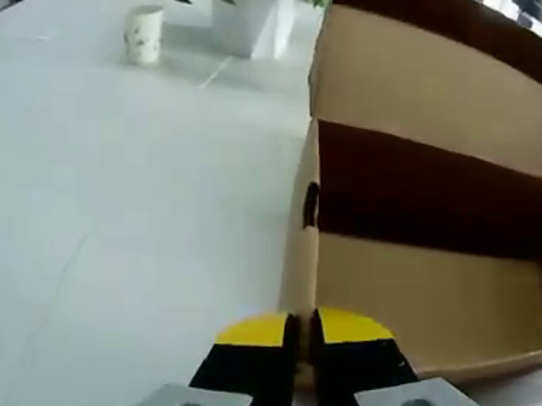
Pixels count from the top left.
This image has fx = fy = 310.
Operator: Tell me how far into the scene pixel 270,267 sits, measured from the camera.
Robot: I'd estimate 22.3 centimeters.
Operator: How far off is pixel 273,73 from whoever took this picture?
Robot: Its depth is about 43.2 centimeters.
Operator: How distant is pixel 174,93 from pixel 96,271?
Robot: Looks like 24.9 centimeters.
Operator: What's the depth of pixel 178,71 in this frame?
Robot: 40.0 centimeters from the camera.
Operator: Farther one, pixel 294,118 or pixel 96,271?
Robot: Pixel 294,118 sits farther back.
